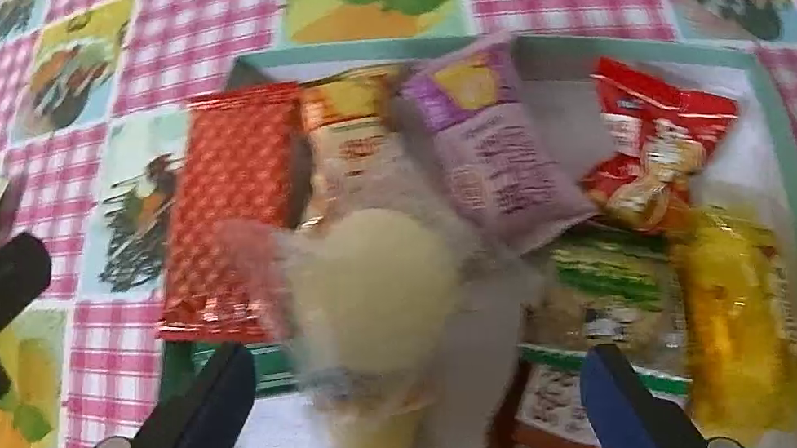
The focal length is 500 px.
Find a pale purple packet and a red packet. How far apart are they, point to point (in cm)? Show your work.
Pale purple packet: at (501, 179), depth: about 20.2 cm
Red packet: at (238, 149), depth: about 21.9 cm
Offset in the image plane: about 11.6 cm
Depth offset = 21.9 - 20.2 = 1.7 cm
Straight-line distance = sqrt(offset in the image plane^2 + depth offset^2) = sqrt(11.6^2 + 1.7^2) = 11.7 cm
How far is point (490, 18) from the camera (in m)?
0.280
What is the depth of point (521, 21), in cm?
27.7
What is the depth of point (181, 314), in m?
0.196
